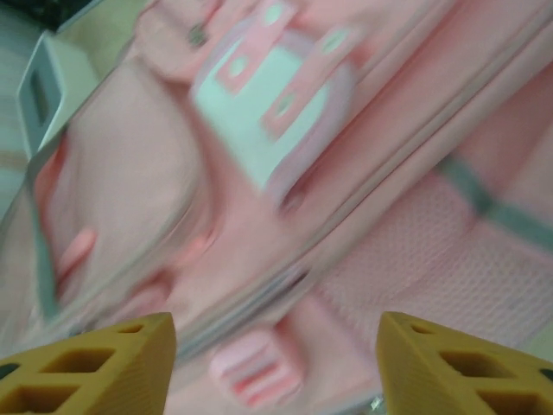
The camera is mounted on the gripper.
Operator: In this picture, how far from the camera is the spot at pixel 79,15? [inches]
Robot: It's 23.3 inches away.
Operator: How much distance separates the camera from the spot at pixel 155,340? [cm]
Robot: It's roughly 8.1 centimeters from the lens.
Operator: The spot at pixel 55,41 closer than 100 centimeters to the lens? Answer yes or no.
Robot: yes
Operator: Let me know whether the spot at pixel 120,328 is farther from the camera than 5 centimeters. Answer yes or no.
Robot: yes
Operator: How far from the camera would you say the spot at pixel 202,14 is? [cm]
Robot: Approximately 24.8 centimeters.
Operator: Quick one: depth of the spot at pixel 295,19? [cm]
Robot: Around 18.2 centimeters.
